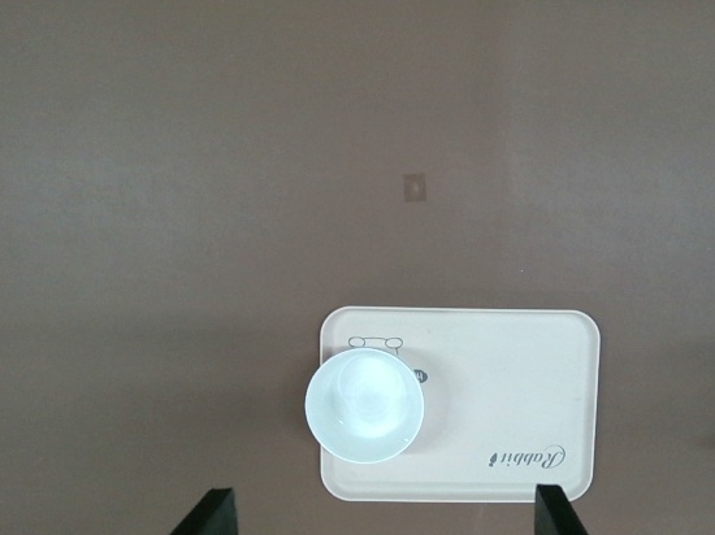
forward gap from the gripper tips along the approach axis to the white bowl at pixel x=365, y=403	0.379 m.
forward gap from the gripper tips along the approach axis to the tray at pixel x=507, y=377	0.396 m.
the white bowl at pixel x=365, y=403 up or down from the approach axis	Down.
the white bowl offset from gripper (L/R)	Left by 0.049 m.
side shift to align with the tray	Right by 0.107 m.
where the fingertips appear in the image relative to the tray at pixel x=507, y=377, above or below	Below.
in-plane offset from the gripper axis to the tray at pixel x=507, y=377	Right by 0.107 m; down by 0.053 m.
